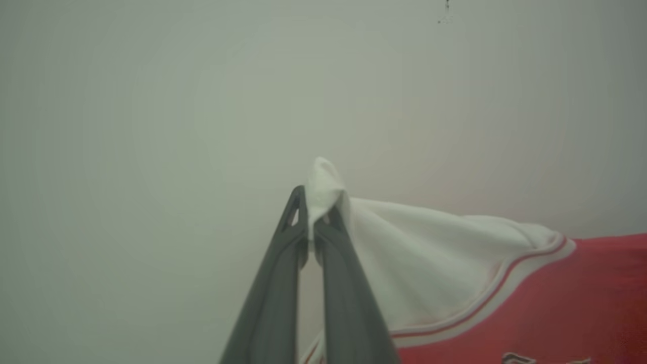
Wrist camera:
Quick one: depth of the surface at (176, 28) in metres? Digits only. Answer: 0.274
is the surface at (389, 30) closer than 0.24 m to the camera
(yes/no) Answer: no
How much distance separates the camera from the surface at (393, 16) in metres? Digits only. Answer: 0.298
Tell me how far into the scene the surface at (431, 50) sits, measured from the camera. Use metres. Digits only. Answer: 0.307
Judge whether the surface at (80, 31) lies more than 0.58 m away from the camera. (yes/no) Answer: no
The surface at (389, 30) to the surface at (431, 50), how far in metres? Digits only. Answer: 0.059
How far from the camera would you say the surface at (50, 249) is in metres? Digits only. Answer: 0.287
